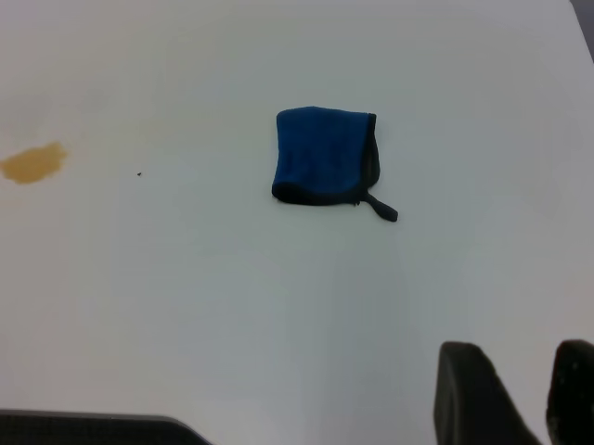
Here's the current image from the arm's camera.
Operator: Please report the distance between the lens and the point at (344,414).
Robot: Roughly 45.9 cm.
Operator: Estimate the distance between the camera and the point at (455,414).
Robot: Roughly 9.3 cm.
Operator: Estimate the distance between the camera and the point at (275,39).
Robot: Roughly 69.7 cm.
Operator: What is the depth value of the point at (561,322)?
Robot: Roughly 50.2 cm.
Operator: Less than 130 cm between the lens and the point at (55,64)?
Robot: Yes.
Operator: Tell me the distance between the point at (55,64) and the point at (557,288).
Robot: Roughly 59.7 cm.
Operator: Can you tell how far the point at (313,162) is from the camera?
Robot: Roughly 57.8 cm.
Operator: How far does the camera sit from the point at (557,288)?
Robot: Roughly 51.9 cm.
